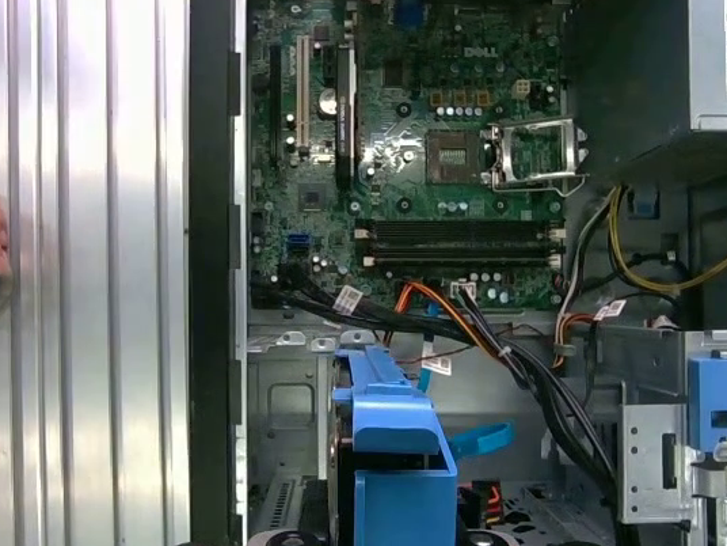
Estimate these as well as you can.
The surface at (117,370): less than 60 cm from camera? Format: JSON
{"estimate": true}
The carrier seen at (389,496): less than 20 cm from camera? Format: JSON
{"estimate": true}
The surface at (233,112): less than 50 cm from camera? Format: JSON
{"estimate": true}
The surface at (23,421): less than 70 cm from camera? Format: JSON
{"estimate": true}
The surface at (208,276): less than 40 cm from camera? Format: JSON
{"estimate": true}
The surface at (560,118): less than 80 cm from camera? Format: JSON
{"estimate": true}
